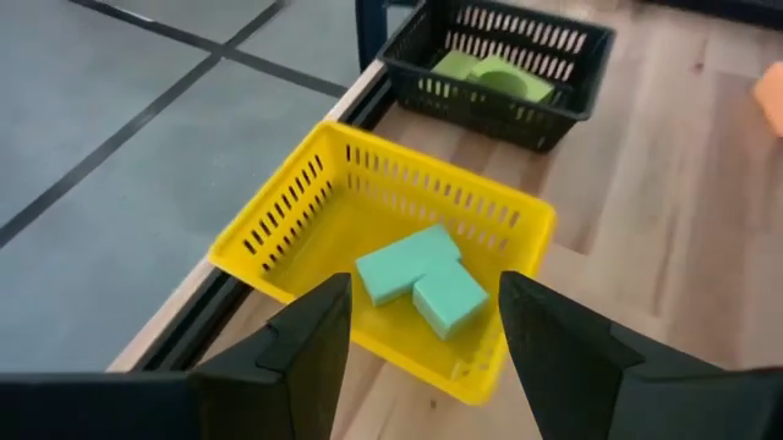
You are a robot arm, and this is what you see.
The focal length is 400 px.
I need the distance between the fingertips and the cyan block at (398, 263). It's 13.0 centimeters.
